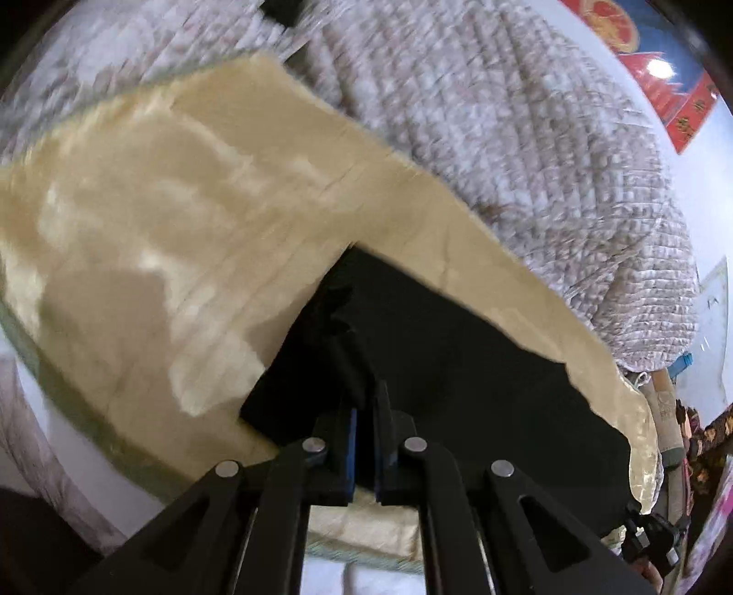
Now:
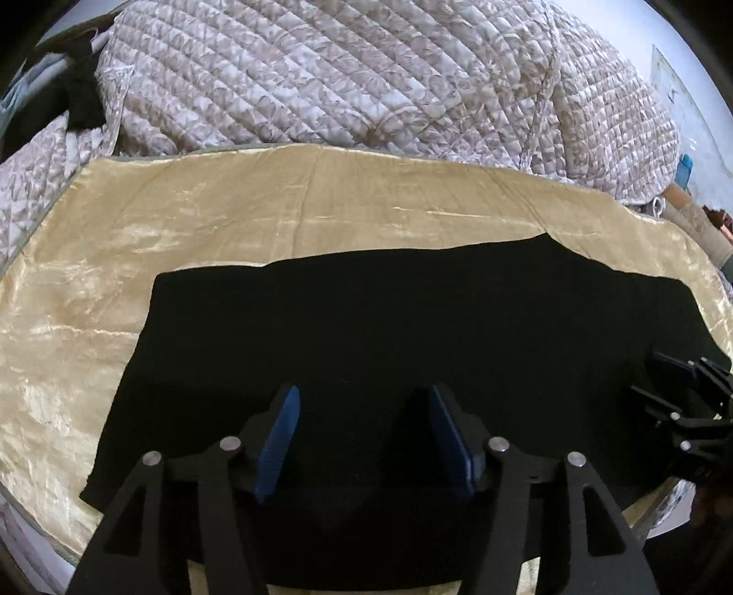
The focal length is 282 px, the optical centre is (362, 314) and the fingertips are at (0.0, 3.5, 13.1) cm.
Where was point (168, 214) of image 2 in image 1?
[336, 174]
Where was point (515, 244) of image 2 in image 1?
[546, 361]
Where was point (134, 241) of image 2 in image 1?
[302, 175]
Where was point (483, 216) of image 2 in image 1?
[536, 329]
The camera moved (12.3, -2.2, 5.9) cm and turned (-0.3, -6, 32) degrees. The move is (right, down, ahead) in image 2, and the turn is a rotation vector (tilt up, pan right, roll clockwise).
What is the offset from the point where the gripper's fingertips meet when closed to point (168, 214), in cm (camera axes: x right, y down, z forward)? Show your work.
Same point in image 1: (336, 174)
Lens distortion: too large to triangulate
Depth by eye ≈ 23.0 cm
Right of the camera ≈ -20.1 cm
Down from the camera ≈ -10.4 cm
Offset = (right, down, depth) − fingertips = (-20.1, -10.4, 23.0) − (0.0, 3.5, 13.1) = (-20.1, -13.9, 9.9) cm
Between the fingers? no
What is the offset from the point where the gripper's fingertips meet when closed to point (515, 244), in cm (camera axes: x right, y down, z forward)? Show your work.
Same point in image 1: (546, 361)
Lens distortion: too large to triangulate
Depth by eye ≈ 20.7 cm
Right of the camera ≈ 12.9 cm
Down from the camera ≈ -5.9 cm
Offset = (right, down, depth) − fingertips = (12.9, -5.9, 20.7) − (0.0, 3.5, 13.1) = (12.9, -9.4, 7.6) cm
Between the fingers? no
